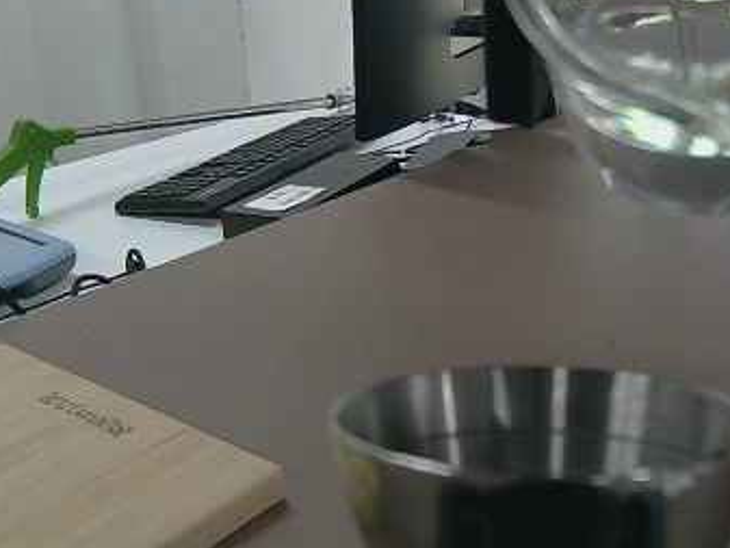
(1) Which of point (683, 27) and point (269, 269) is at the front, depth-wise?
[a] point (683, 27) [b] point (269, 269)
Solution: [a]
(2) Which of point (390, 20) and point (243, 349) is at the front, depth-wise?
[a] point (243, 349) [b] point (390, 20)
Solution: [a]
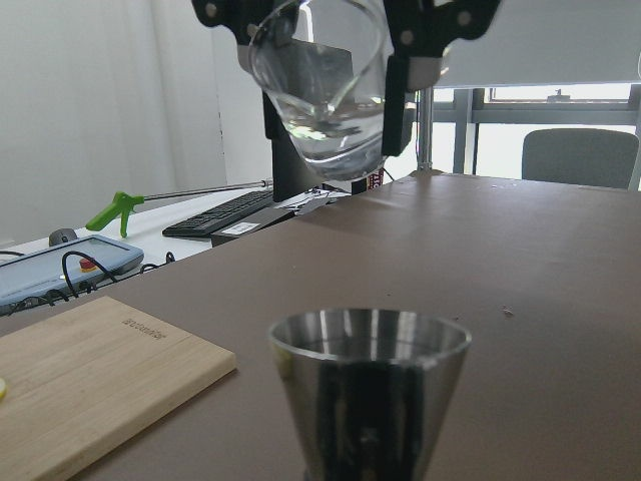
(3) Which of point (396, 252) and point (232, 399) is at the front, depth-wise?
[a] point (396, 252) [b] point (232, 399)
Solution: [b]
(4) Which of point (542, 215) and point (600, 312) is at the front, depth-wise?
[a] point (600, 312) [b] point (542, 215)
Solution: [a]
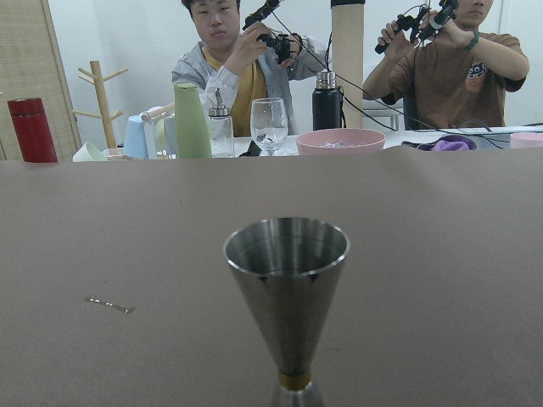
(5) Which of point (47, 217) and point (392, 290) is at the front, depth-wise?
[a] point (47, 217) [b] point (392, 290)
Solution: [b]
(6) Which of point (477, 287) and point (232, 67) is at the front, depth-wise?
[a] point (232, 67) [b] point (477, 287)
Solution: [b]
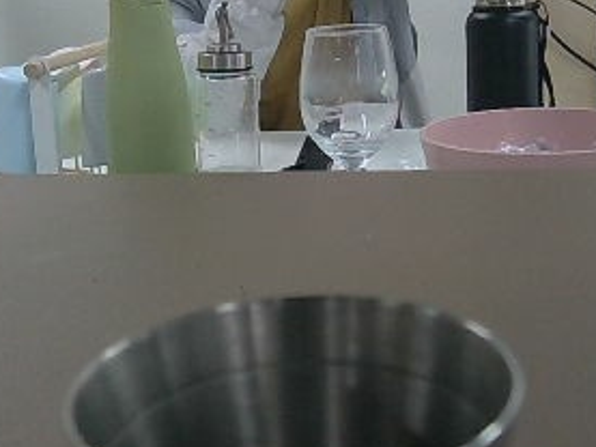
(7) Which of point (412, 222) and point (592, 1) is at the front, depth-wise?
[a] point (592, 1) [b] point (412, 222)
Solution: [b]
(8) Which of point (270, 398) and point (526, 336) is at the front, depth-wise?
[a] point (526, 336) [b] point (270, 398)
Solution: [b]
